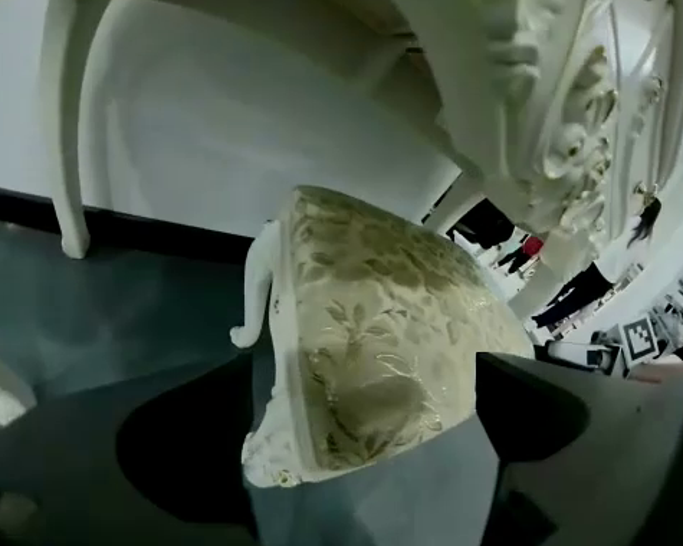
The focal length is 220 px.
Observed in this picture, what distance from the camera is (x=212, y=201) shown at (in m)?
0.476

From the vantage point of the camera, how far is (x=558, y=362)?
204mm

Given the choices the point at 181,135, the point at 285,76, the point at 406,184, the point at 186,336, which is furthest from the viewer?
the point at 406,184

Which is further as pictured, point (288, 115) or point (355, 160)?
point (355, 160)

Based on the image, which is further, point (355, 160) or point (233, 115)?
point (355, 160)

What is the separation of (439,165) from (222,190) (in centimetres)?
57.1

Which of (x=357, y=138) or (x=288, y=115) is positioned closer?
(x=288, y=115)

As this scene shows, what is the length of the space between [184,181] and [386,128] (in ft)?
1.538

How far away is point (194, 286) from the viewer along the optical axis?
53.5cm

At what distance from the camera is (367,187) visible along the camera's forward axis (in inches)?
21.74

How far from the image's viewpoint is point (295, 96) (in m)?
0.329

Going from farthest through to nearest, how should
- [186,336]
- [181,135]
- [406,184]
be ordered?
[406,184], [186,336], [181,135]

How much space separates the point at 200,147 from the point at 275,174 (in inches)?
6.73

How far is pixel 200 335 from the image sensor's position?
0.475 metres

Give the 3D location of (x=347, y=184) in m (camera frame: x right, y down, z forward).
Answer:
(0.012, -0.229, 0.534)

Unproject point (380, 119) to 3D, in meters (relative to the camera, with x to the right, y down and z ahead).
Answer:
(0.078, -0.333, 0.400)

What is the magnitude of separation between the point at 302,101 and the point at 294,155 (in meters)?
0.121

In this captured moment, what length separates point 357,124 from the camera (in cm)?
40.1

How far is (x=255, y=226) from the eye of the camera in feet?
1.869

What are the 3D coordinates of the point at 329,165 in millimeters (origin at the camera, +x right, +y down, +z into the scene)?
(-31, -253, 479)

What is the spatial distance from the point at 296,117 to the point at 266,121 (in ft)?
0.195

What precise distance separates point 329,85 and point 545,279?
1.924 ft

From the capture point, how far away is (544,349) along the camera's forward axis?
221 millimetres
